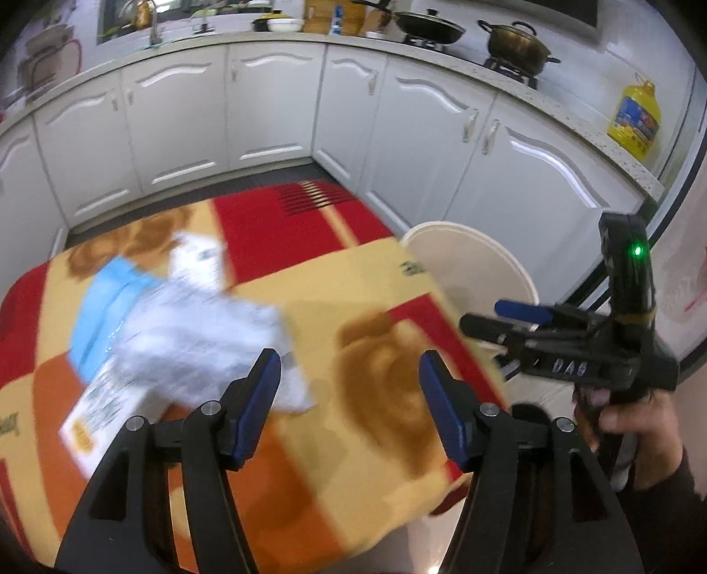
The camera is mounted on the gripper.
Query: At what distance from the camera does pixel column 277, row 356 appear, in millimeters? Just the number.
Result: 113
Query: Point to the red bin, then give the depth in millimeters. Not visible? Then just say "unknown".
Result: unknown
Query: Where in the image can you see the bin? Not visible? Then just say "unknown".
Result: column 479, row 261
